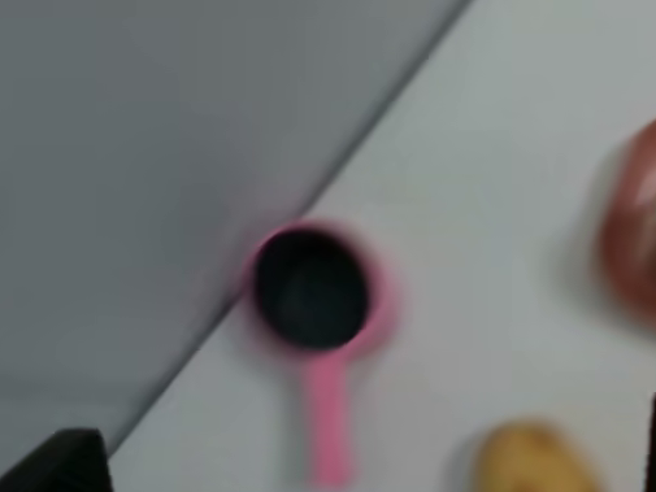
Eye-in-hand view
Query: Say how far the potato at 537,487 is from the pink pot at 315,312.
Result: distance from the potato at 537,487 to the pink pot at 315,312 is roughly 159 millimeters
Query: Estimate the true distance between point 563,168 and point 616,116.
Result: A string stretched from point 563,168 to point 616,116 would measure 45 millimeters.
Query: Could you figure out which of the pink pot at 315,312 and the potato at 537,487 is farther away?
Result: When the pink pot at 315,312 and the potato at 537,487 are compared by camera distance, the farther is the pink pot.
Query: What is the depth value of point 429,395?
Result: Point 429,395 is at a depth of 481 millimeters.
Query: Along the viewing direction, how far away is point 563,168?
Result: From where the picture was taken, point 563,168 is about 486 millimeters away.
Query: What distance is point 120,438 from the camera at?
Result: The estimated depth of point 120,438 from the camera is 547 millimeters.
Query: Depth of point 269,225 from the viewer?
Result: Point 269,225 has a depth from the camera of 520 millimeters.
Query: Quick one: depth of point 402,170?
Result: In this image, the depth of point 402,170 is roughly 522 millimeters.
